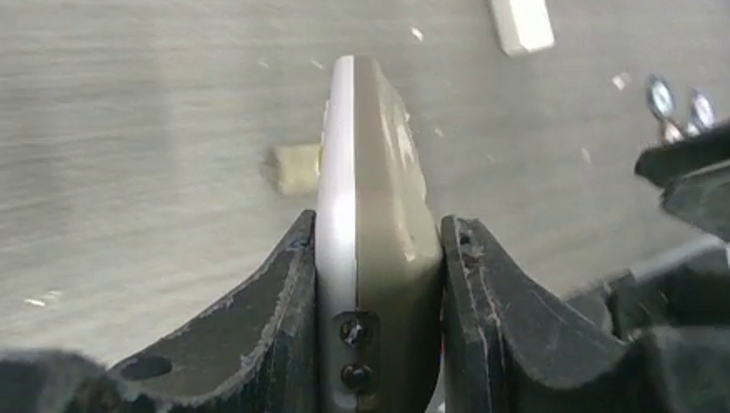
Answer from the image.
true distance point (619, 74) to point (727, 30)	24 centimeters.
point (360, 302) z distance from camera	12 centimeters.
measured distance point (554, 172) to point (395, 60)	16 centimeters.
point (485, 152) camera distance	47 centimeters.
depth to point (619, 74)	58 centimeters.
